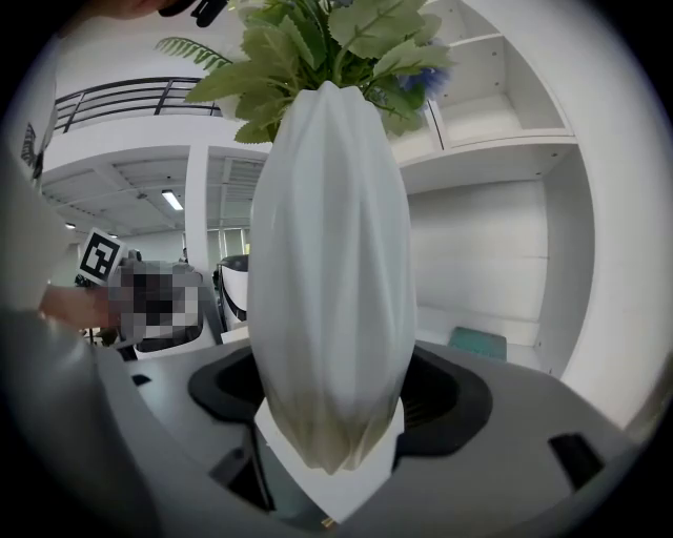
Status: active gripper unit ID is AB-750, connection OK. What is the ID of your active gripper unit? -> It is AB-750.
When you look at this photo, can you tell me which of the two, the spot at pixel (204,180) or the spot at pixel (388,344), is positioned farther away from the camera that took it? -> the spot at pixel (204,180)
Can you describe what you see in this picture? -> A white ribbed vase holding green leaves and a blue flower stands in front of me on a grey surface, with white shelves to the right and a room with a railed upper level behind.
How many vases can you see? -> I can see one vase.
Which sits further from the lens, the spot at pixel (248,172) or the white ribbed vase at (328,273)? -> the spot at pixel (248,172)
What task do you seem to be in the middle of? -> I seem to be handling or reaching for a vase of foliage.
